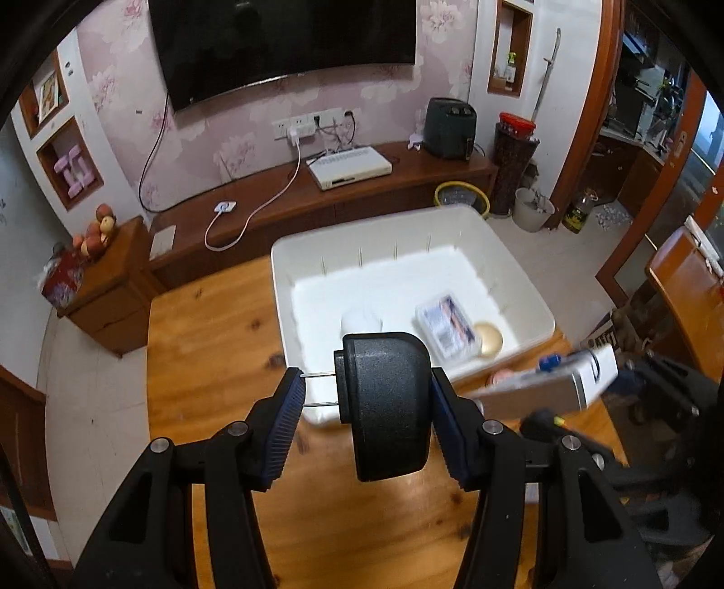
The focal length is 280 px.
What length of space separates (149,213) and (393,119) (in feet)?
4.298

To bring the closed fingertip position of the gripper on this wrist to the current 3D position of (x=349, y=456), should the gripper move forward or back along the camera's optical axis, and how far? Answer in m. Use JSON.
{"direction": "forward", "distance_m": 0.152}

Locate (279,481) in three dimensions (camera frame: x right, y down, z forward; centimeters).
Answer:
(-9.6, 20.6, 26.4)

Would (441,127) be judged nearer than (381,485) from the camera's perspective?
No

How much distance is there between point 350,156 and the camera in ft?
3.680

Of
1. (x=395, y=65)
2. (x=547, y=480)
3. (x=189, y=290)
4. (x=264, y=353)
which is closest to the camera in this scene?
(x=547, y=480)

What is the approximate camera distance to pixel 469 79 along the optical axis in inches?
41.41

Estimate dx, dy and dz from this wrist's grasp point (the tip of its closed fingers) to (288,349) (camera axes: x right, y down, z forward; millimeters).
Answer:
(-76, 13, 148)

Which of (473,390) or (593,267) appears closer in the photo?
(473,390)

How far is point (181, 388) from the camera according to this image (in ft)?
1.055

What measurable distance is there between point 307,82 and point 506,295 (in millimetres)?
1160

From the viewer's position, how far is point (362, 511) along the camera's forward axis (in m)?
0.246

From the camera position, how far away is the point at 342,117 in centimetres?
109.7

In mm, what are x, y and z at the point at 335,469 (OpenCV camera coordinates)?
(-31, 188, 275)

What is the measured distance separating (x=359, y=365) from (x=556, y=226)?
1.914m

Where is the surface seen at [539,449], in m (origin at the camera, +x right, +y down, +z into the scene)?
(0.056, 0.046, 0.066)

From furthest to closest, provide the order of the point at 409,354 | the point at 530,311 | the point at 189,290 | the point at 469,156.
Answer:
the point at 469,156 > the point at 189,290 > the point at 530,311 > the point at 409,354

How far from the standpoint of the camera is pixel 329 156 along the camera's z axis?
1122 millimetres

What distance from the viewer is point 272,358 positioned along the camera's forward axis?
1.154 feet

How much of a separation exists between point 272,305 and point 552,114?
1.711 meters

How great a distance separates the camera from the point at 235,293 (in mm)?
412

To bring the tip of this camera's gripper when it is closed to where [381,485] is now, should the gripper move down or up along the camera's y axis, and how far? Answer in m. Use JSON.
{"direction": "down", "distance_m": 0.168}

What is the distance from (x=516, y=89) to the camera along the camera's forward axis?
1068 mm

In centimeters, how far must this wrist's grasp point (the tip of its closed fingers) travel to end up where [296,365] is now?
18.2

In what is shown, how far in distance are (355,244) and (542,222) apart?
146.8cm

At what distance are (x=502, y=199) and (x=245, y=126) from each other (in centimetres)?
138.8

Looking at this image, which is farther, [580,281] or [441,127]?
[580,281]
